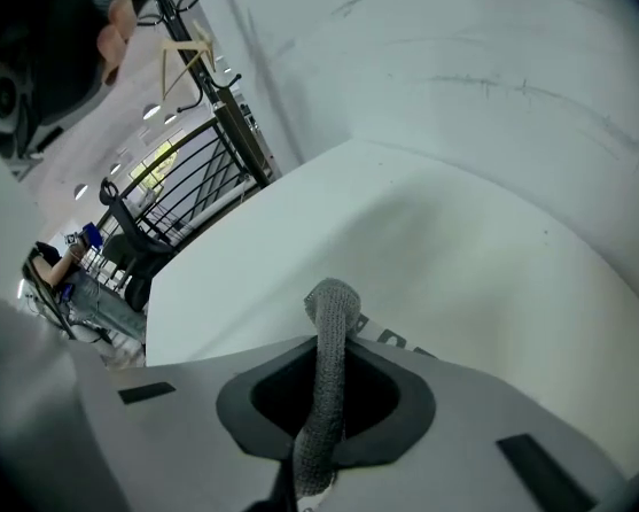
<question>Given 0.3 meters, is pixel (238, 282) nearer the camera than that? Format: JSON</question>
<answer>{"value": true}</answer>
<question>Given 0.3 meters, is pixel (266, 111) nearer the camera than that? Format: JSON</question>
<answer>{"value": false}</answer>
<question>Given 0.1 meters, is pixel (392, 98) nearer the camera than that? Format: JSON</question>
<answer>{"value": false}</answer>
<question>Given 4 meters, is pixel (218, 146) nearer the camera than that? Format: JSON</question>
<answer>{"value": true}</answer>
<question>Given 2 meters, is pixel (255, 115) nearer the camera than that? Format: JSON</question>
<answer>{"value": true}</answer>
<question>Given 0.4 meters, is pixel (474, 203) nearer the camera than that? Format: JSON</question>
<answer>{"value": true}</answer>
